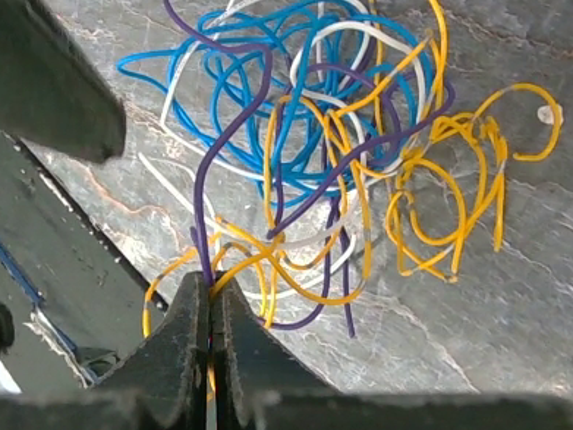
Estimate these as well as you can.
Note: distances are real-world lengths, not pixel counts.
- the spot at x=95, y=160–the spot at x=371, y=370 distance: 13.9 cm
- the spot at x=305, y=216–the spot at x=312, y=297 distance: 3.6 cm
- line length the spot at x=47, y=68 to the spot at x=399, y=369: 15.6 cm
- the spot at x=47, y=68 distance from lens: 9.1 cm
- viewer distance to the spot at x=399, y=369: 20.3 cm
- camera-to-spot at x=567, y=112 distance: 17.2 cm
